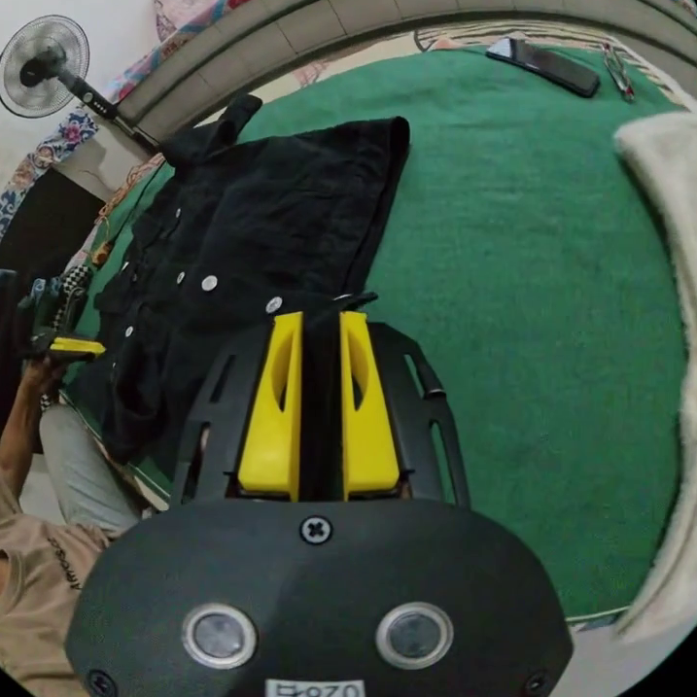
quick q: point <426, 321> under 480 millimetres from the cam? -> Yes.
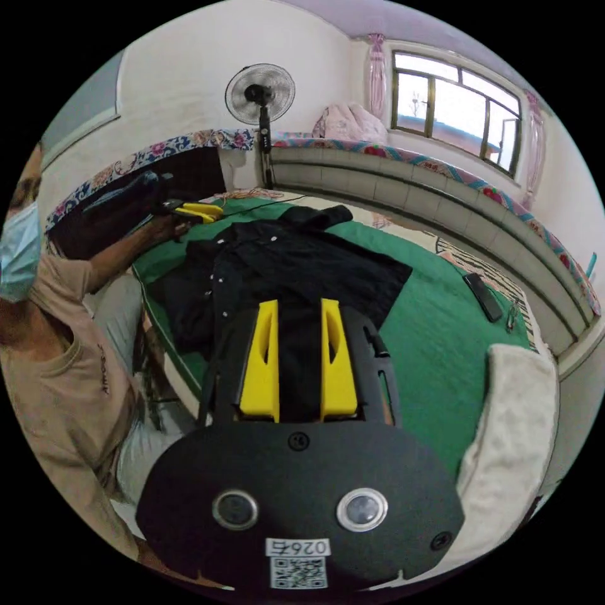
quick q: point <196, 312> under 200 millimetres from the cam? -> No.
